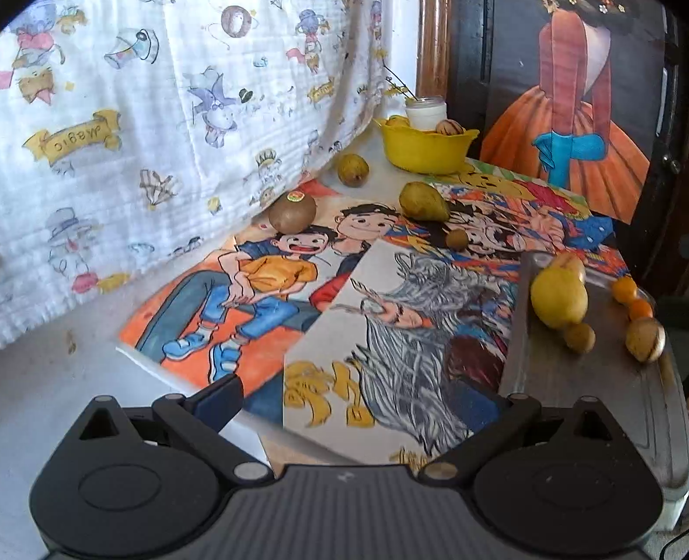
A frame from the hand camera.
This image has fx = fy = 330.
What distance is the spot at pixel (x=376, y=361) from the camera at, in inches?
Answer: roughly 8.8 in
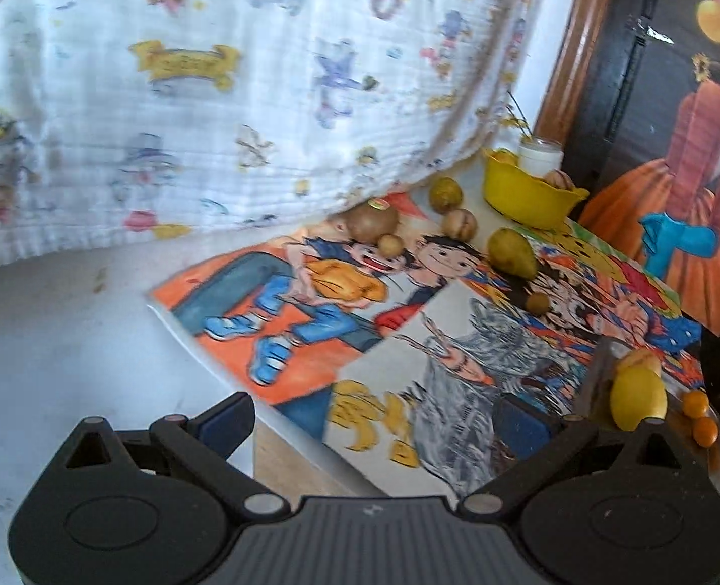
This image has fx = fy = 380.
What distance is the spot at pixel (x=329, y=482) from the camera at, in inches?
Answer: roughly 7.4 in
